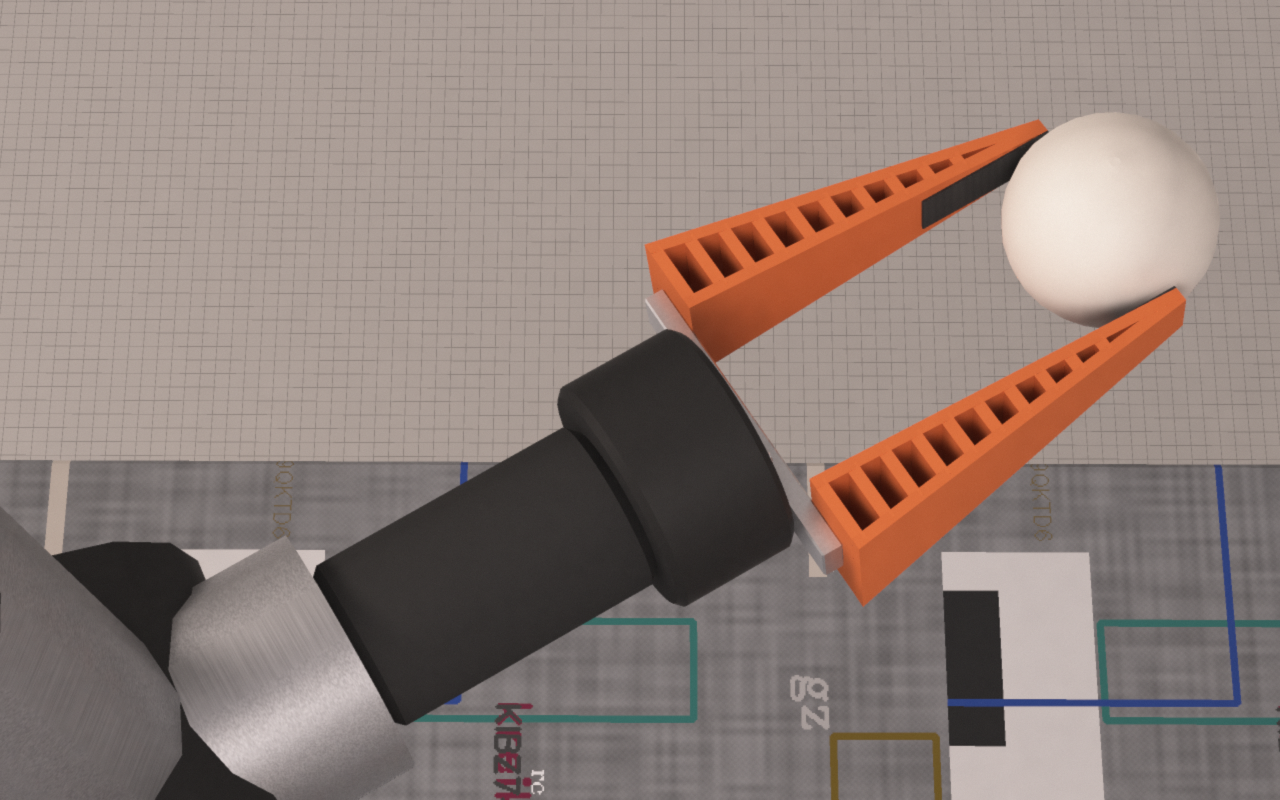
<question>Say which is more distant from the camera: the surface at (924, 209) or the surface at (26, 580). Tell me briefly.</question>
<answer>It would be the surface at (924, 209).</answer>
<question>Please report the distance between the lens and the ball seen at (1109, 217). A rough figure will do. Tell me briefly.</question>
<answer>It's roughly 71 centimetres from the lens.</answer>
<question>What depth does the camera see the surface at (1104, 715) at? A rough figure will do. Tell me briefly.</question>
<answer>About 97 centimetres.</answer>
